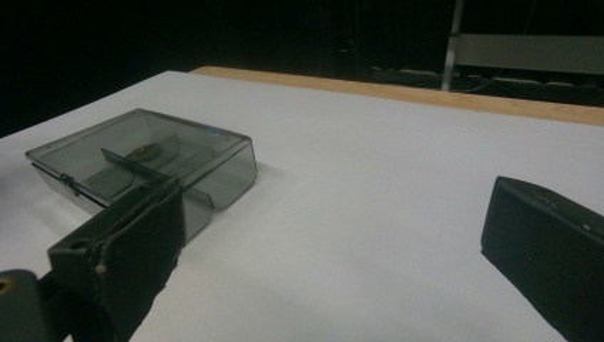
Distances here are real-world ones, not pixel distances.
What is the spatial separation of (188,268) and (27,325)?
197 mm

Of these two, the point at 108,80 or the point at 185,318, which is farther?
the point at 108,80

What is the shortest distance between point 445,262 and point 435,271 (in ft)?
0.035

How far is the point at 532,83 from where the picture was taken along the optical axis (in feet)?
5.925

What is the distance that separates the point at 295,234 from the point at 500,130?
0.259m

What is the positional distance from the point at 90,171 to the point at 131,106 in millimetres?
212

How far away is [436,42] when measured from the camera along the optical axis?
1.998 m

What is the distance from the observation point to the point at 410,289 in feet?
0.655

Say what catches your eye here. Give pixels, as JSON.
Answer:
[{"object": "box", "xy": [143, 167]}]

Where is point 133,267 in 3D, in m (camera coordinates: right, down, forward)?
(-0.033, 0.019, 0.061)

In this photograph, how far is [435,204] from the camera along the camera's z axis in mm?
258

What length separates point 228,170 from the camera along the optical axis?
10.61 inches

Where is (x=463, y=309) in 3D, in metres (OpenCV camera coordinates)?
(0.098, 0.084, 0.186)

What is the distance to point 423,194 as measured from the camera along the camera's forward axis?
270 mm

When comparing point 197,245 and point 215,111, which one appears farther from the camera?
point 215,111

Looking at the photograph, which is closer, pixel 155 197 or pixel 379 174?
pixel 155 197

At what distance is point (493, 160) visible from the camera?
297 millimetres

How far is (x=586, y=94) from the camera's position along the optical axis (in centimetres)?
162.9
